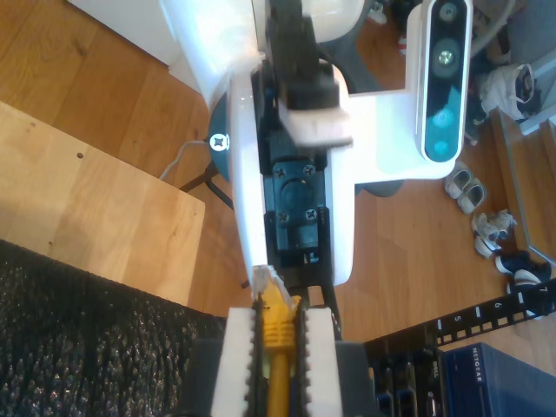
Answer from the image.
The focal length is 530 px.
[request] Depth reading at the spot at column 379, row 372?
[reply] 0.57m
[request] Guess how far the spot at column 113, row 83 is from the lens.
[reply] 1.76m
[request] Nearer to camera: the spot at column 37, row 141, or the spot at column 426, row 310?
[reply] The spot at column 37, row 141
[request] What's the distance from my viewpoint to the spot at column 147, row 178?
[reply] 0.71m
[request] What is the distance between the camera and the spot at column 509, row 241?
[reply] 3.24m
[request] is the spot at column 112, row 58 further away than 3.5m from cam
True or false?
[reply] False
[request] How far is the spot at column 112, row 58 to the spot at column 379, row 372?
[reply] 1.56m
